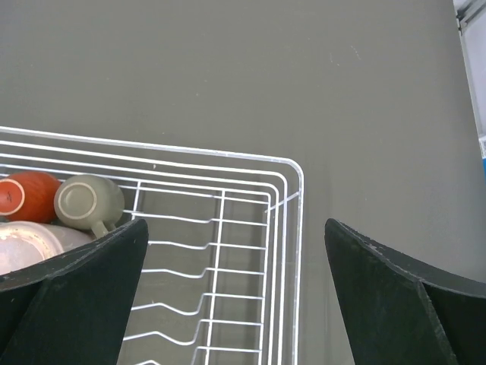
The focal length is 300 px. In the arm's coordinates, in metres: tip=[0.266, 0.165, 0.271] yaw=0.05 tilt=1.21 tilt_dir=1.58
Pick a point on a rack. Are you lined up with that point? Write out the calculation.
Rack: pixel (220, 279)
Where the gripper would land if lowered vertically: (220, 263)
Error right in the picture: about 0.001 m
Error up in the picture: about -0.019 m
Picture right, in the arm's axes = (cos(yaw), sin(yaw)) = (cos(0.05), sin(0.05)) = (0.999, 0.050)
Picture up, in the arm's axes = (-sin(yaw), cos(yaw)) = (-0.050, 0.999)
Move = error right * picture right + error up * picture up = 0.001 * (0.999, 0.050) + (-0.019) * (-0.050, 0.999) = (0.002, -0.019) m
New position = tip + move = (0.266, 0.165) + (0.002, -0.019) = (0.268, 0.146) m
Distance to move = sqrt(0.002^2 + (-0.019)^2) = 0.019 m
Lined up (within 0.02 m)? 0.019 < 0.02, so yes
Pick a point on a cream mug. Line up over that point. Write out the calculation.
Cream mug: pixel (88, 201)
Where the gripper would land if lowered vertically: (220, 263)
Error right in the picture: about -0.144 m
Error up in the picture: about 0.058 m
Picture right, in the arm's axes = (cos(yaw), sin(yaw)) = (cos(0.05), sin(0.05)) = (0.999, 0.050)
Picture up, in the arm's axes = (-sin(yaw), cos(yaw)) = (-0.050, 0.999)
Move = error right * picture right + error up * picture up = -0.144 * (0.999, 0.050) + 0.058 * (-0.050, 0.999) = (-0.147, 0.051) m
New position = tip + move = (0.266, 0.165) + (-0.147, 0.051) = (0.119, 0.216) m
Distance to move = sqrt((-0.147)^2 + 0.051^2) = 0.156 m
Already lined up (within 0.02 m)? 0.156 >= 0.02, so no
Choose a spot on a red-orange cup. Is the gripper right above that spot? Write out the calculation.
Red-orange cup: pixel (27, 192)
Where the gripper would land if lowered vertically: (220, 263)
Error right in the picture: about -0.209 m
Error up in the picture: about 0.067 m
Picture right, in the arm's axes = (cos(yaw), sin(yaw)) = (cos(0.05), sin(0.05)) = (0.999, 0.050)
Picture up, in the arm's axes = (-sin(yaw), cos(yaw)) = (-0.050, 0.999)
Move = error right * picture right + error up * picture up = -0.209 * (0.999, 0.050) + 0.067 * (-0.050, 0.999) = (-0.212, 0.056) m
New position = tip + move = (0.266, 0.165) + (-0.212, 0.056) = (0.054, 0.221) m
Distance to move = sqrt((-0.212)^2 + 0.056^2) = 0.219 m
Lined up (within 0.02 m)? 0.219 >= 0.02, so no
